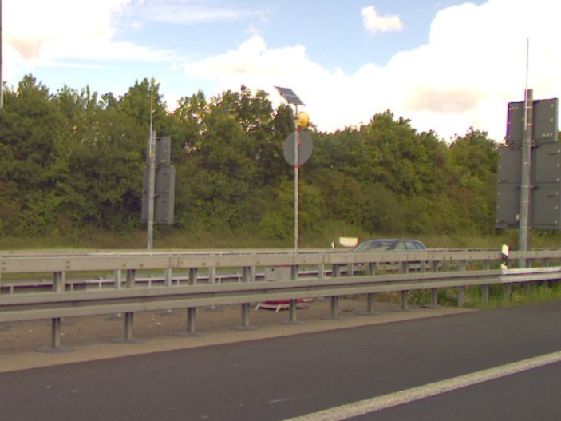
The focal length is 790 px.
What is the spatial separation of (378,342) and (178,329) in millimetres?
2936

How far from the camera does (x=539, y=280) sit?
946 inches

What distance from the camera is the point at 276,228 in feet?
207

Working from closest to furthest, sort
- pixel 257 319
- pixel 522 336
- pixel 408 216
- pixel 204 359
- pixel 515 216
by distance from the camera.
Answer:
pixel 204 359 < pixel 522 336 < pixel 257 319 < pixel 515 216 < pixel 408 216

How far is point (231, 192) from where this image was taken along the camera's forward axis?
62.2m

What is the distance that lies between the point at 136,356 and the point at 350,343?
3.30m

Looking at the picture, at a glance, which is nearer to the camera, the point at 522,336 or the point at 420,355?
the point at 420,355

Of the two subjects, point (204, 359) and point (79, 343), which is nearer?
point (204, 359)

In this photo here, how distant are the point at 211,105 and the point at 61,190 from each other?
19.0 meters

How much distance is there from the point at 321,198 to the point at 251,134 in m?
8.33

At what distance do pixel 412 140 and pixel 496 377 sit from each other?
72994 mm

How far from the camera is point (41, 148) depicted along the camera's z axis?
169 feet

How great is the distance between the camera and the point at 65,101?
55.7 m

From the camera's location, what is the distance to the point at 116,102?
6148cm

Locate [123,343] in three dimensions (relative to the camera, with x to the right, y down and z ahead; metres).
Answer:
(-2.07, 1.71, 10.39)

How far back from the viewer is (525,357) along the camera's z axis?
10.7 meters

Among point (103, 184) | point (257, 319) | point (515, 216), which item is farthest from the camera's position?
point (103, 184)

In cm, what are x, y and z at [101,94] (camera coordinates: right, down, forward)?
(-1392, -883, 6140)

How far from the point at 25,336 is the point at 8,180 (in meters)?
42.2

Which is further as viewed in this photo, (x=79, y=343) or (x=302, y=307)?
(x=302, y=307)

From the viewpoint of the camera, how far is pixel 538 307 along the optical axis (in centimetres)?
1827

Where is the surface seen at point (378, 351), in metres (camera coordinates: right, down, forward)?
(1.20, 1.74, 10.64)

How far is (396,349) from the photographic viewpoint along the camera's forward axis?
1104 centimetres
